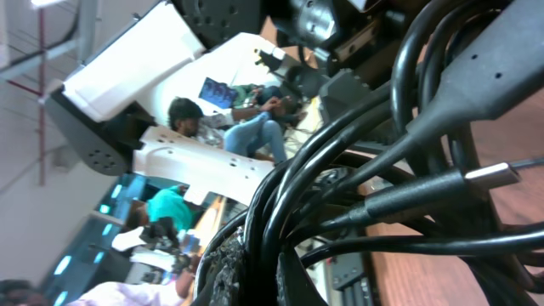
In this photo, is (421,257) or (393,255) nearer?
(421,257)

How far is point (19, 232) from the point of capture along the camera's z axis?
3.293 metres

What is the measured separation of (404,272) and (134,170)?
0.379 metres

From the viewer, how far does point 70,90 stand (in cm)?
31.2

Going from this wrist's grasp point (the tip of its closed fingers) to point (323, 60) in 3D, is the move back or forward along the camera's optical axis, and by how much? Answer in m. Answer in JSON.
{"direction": "forward", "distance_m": 0.085}

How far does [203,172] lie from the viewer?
0.390 meters

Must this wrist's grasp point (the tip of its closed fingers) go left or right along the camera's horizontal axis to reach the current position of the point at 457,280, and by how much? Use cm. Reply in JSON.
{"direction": "right", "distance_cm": 19.5}

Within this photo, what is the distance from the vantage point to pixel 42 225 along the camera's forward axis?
11.792 feet

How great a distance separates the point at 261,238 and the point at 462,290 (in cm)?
29.0

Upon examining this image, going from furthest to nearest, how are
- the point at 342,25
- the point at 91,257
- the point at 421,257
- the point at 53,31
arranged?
1. the point at 91,257
2. the point at 53,31
3. the point at 421,257
4. the point at 342,25

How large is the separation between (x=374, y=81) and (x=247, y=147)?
1.931m

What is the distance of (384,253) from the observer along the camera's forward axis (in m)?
0.387

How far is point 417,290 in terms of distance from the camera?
1.039ft

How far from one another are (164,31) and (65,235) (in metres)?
4.877

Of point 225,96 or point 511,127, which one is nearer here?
point 511,127

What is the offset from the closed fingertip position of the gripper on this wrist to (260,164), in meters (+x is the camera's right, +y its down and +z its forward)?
(-0.014, -0.016, 0.317)

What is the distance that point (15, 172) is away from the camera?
10.355 ft

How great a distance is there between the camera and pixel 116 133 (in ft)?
1.163

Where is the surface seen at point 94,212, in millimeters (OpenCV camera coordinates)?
(-2672, 925, 4174)

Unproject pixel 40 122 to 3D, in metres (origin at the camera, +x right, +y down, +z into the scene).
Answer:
(-2.765, -0.345, 3.289)

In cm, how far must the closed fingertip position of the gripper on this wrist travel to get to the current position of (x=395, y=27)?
16.4

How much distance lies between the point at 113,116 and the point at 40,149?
4.069 m

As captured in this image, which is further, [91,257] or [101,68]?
[91,257]

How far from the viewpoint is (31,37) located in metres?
2.638

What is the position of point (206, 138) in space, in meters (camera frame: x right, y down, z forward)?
(-0.530, -0.113, 2.327)

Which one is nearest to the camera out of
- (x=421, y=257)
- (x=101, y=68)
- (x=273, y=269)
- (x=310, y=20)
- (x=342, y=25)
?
(x=273, y=269)

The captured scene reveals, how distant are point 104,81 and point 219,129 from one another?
2219 mm
